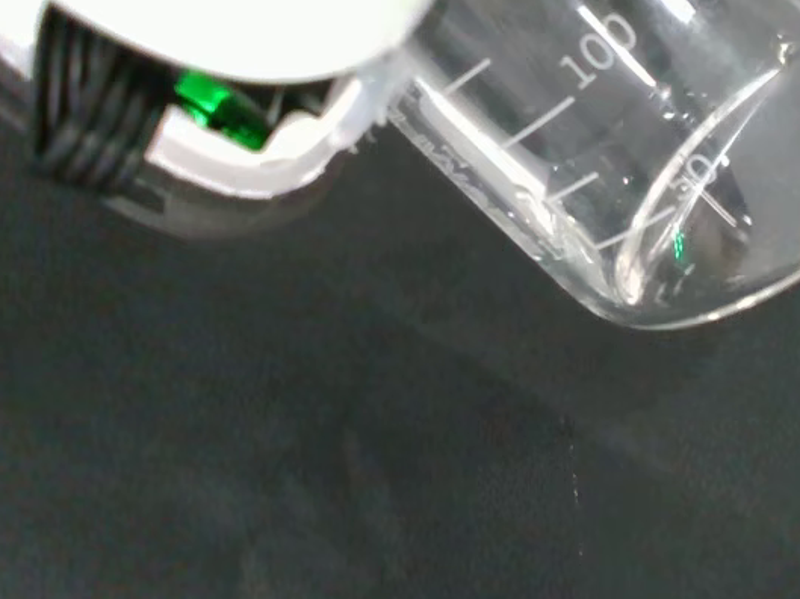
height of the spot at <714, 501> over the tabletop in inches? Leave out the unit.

0.0

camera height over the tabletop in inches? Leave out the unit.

9.7

